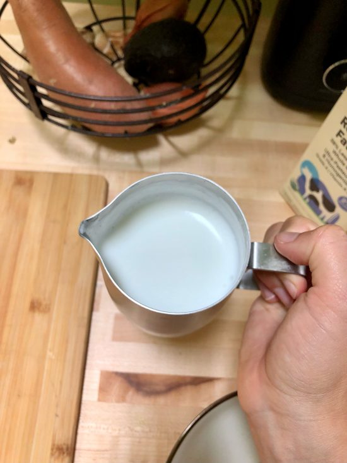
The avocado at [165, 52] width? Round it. 7 cm
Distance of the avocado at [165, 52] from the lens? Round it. 65 cm
